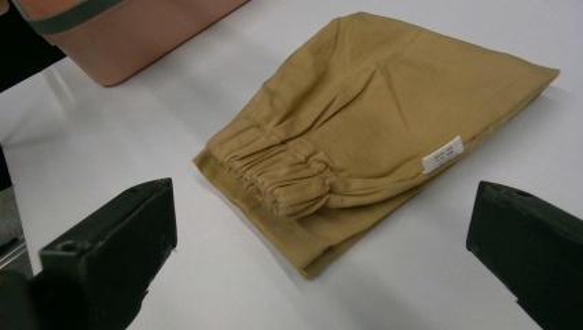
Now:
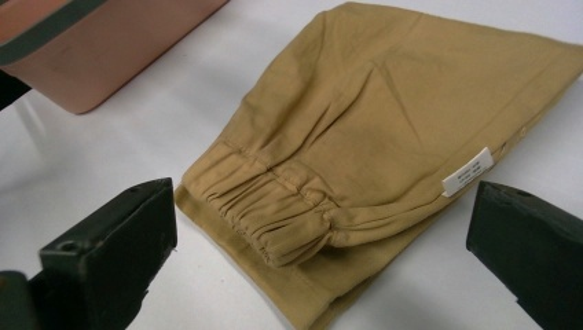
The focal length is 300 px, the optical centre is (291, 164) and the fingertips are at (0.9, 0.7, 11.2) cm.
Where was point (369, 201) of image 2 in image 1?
[363, 174]
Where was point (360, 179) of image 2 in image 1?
[357, 157]
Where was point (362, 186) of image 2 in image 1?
[358, 162]
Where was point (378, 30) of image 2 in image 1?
[384, 39]
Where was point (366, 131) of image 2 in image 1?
[365, 120]
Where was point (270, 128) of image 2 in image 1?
[285, 110]
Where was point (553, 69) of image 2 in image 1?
[520, 83]
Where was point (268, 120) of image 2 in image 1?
[285, 103]
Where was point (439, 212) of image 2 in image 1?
[419, 186]
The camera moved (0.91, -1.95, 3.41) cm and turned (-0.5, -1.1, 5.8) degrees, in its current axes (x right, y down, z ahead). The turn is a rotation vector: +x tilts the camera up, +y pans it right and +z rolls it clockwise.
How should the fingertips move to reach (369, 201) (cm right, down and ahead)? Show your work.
In image 1: (363, 174)
Lens distortion: small
Without the rotation = (363, 174) rotated by (0.5, 1.1, -5.8) degrees = (370, 164)
Disparity in y = 164 − 201 = -37 px
Pixels from centre = 164 − 164 = 0 px
Depth = (focal length × move down − pixels from centre × move ahead) ÷ disparity = (300 × (-1.95) − 0 × 3.41) ÷ (-37) = (-585 − 0) ÷ (-37) = -585 ÷ (-37) = 15.8 cm
Right of the camera = (x − centre x) × depth ÷ focal length = (369 − 291) × 15.8 ÷ 300 = 4.1 cm
Down from the camera = (y − centre y) × depth ÷ focal length = (201 − 164) × 15.8 ÷ 300 = 1.9 cm
Offset = (right, down, depth) − fingertips = (4.1, 1.9, 15.8) − (0.9, 0.7, 11.2) = (3.2, 1.2, 4.6) cm
Between the fingers? no
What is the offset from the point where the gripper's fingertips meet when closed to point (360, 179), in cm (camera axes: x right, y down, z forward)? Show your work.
In image 1: (357, 157)
Lens distortion: small
Without the rotation = (357, 157) rotated by (0.5, 1.1, -5.8) degrees = (362, 147)
Disparity in y = 147 − 179 = -32 px
Pixels from centre = 147 − 164 = -17 px
Depth = (focal length × move down − pixels from centre × move ahead) ÷ disparity = (300 × (-1.95) − (-17) × 3.41) ÷ (-32) = (-585 − (-57.97)) ÷ (-32) = -527.03 ÷ (-32) = 16.5 cm
Right of the camera = (x − centre x) × depth ÷ focal length = (360 − 291) × 16.5 ÷ 300 = 3.8 cm
Down from the camera = (y − centre y) × depth ÷ focal length = (179 − 164) × 16.5 ÷ 300 = 0.8 cm
Offset = (right, down, depth) − fingertips = (3.8, 0.8, 16.5) − (0.9, 0.7, 11.2) = (2.9, 0.1, 5.3) cm
Between the fingers? no
